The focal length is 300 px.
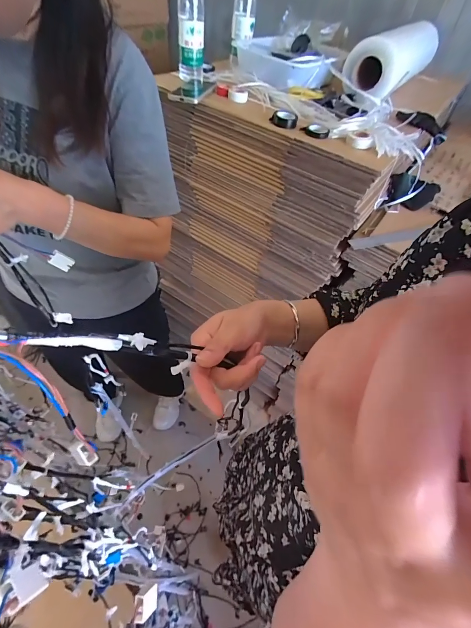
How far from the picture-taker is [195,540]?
44.26 inches

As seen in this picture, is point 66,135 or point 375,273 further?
point 375,273

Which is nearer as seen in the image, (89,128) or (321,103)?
(89,128)

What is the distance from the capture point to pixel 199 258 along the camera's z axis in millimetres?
1078

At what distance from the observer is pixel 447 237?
0.809 ft

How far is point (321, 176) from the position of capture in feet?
2.142

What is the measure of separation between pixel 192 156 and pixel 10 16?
1.718ft

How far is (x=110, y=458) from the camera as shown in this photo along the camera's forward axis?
1.248 m

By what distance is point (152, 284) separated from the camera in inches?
27.89

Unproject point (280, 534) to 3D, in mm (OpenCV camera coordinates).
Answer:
(60, 293, 398)

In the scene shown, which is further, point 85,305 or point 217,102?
point 217,102

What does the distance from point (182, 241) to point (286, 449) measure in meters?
0.824

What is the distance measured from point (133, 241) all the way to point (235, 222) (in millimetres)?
447

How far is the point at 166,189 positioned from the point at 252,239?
0.410 m

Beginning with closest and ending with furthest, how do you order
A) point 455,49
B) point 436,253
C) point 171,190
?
point 436,253 → point 171,190 → point 455,49

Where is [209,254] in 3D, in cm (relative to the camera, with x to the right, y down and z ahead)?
(-9.1, -20.7, 104.2)

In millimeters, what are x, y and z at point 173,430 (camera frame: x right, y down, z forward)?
(-279, 527, 1358)

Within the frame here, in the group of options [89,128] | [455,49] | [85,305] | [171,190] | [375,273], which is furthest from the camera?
[455,49]

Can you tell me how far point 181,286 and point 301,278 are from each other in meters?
0.577

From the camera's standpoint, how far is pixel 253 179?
76.8 cm

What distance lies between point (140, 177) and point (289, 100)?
49.7cm

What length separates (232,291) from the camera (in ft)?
3.544

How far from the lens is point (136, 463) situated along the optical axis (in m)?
1.257
